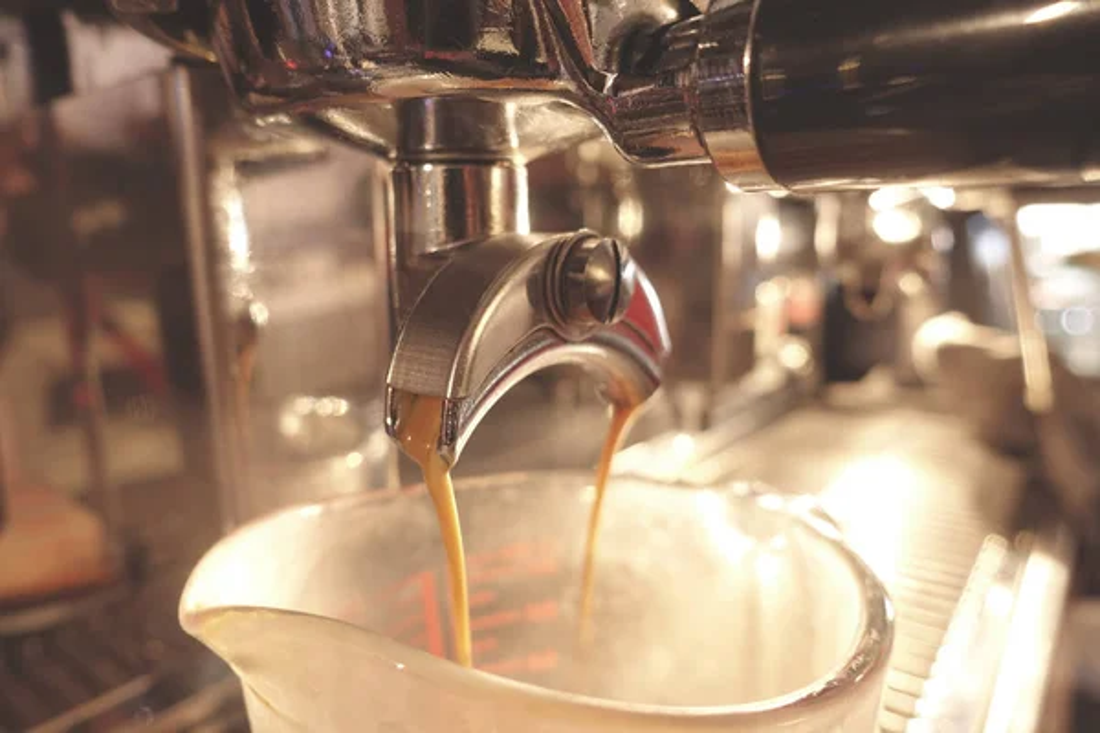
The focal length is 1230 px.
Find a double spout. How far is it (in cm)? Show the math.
Position in the image: (501, 283)
Edges: (402, 107), (611, 400)
Size in the image = √((611 − 402)² + (400 − 107)²) = 360 px
Actual size ≈ 5.6 cm
Distance = focal length × actual size ÷ size in the image = 1230 × 5.6 ÷ 360 = 19.1 cm
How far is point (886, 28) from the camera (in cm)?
15.0
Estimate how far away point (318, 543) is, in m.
0.225
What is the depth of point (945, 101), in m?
0.149
